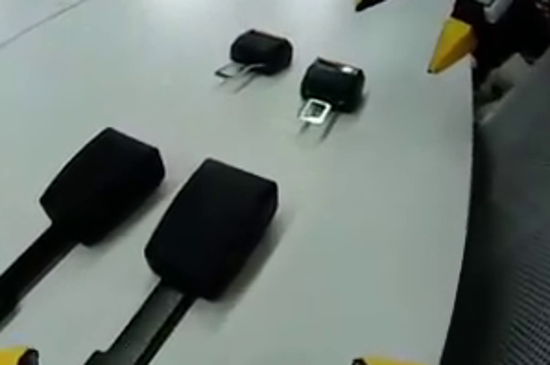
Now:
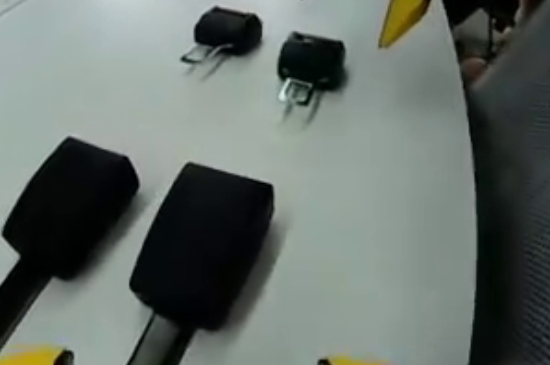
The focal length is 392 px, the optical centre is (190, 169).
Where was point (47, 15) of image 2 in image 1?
[98, 21]
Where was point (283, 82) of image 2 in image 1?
[304, 101]
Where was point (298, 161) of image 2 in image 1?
[309, 169]
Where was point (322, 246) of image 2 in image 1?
[318, 243]
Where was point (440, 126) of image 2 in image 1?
[445, 152]
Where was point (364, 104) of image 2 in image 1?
[377, 127]
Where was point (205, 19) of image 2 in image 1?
[241, 40]
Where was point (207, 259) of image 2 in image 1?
[213, 235]
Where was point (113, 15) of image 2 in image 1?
[159, 27]
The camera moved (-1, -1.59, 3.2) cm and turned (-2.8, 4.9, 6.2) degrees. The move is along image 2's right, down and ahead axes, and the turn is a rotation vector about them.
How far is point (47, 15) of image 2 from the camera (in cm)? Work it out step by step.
In image 1: (98, 21)
Lens distortion: too large to triangulate
Depth ≈ 43.4 cm
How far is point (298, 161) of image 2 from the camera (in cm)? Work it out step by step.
In image 1: (309, 169)
Lens distortion: small
Corrected for the turn = (309, 169) rotated by (2.8, -4.9, -6.2) degrees = (272, 139)
Parallax in x = 272 - 298 = -26 px
Pixels from centre = 272 - 190 = 82 px
Depth = (focal length × move right - pixels from centre × move ahead) / parallax = (392 × (-1) - 82 × 3.2) / (-26) = (-392 - 262.4) / (-26) = -654.4 / (-26) = 25.2 cm
